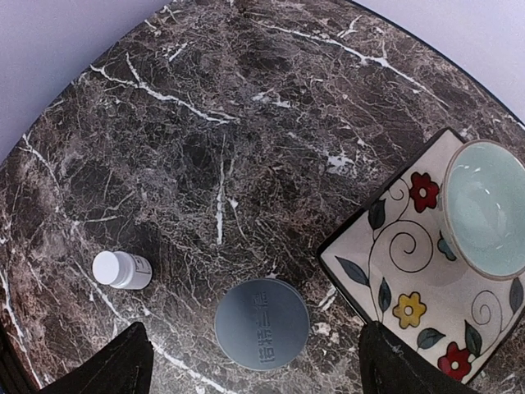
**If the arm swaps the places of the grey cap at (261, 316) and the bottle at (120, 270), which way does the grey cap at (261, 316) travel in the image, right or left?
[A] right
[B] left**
B

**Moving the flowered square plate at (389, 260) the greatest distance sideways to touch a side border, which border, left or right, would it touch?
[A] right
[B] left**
B

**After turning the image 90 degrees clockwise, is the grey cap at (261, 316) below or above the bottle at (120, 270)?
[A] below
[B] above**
A

